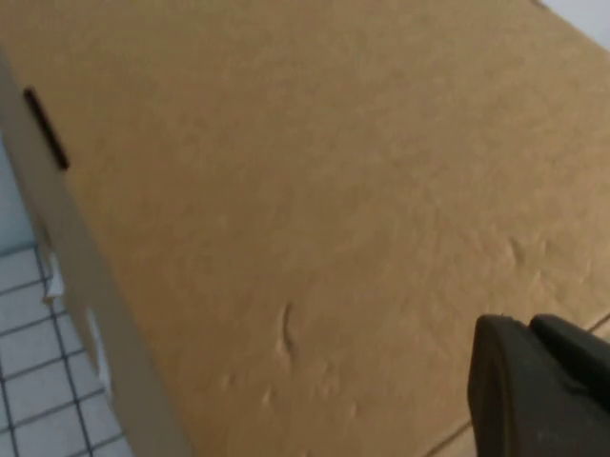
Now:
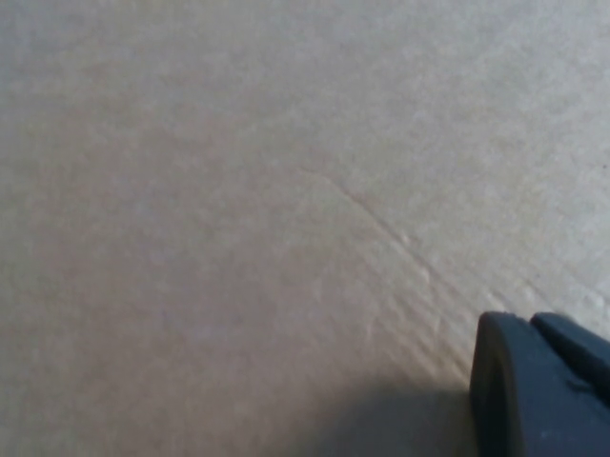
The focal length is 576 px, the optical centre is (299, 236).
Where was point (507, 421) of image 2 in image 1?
on the gripper
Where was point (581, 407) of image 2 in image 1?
on the gripper
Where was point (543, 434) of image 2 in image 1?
on the gripper
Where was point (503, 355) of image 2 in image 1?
on the gripper
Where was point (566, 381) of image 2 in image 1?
on the gripper
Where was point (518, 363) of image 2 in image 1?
on the gripper
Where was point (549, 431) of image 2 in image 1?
on the gripper
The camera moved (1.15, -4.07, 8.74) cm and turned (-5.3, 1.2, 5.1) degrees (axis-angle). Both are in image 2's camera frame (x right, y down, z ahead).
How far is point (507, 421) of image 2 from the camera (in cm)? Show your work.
In image 1: it moves with the camera, so can't triangulate
Depth ≈ 7.9 cm
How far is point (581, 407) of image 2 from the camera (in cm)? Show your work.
In image 1: it moves with the camera, so can't triangulate
Depth ≈ 8.0 cm
